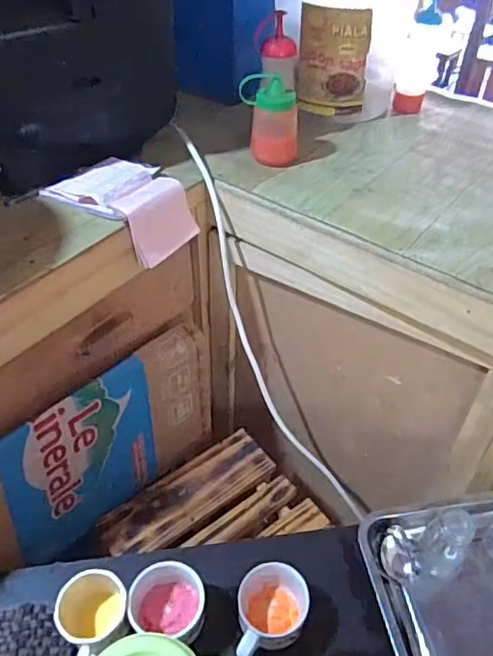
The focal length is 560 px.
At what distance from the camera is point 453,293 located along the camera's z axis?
689 millimetres

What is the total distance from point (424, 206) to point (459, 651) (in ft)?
1.910

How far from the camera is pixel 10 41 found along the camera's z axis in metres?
0.687

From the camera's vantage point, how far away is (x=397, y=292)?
28.98 inches

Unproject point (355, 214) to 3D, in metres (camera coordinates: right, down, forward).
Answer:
(0.154, -0.160, 0.786)

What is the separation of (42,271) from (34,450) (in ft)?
0.777

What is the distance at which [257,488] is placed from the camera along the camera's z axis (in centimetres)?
93.7

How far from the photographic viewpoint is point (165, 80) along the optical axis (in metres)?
0.843

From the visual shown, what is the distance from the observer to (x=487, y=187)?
33.29 inches

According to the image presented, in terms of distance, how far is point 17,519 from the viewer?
0.741m

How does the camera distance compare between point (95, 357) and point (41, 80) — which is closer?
point (41, 80)

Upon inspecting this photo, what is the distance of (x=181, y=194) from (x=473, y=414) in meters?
0.524

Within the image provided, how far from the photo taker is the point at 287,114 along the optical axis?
853 millimetres

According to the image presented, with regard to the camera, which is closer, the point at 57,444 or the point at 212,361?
the point at 57,444

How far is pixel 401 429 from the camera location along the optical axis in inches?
36.35

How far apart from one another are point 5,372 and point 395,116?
814 millimetres

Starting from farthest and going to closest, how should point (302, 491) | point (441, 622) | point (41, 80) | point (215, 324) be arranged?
1. point (302, 491)
2. point (215, 324)
3. point (41, 80)
4. point (441, 622)

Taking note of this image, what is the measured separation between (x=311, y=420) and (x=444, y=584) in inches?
15.50

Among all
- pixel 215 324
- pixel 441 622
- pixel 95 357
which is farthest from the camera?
pixel 215 324

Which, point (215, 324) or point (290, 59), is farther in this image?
point (215, 324)

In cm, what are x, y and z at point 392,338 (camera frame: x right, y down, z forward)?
(22.1, 1.6, 83.8)

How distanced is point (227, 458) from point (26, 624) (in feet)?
1.355

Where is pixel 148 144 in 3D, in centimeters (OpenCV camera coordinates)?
(-16.2, -30.3, 92.8)
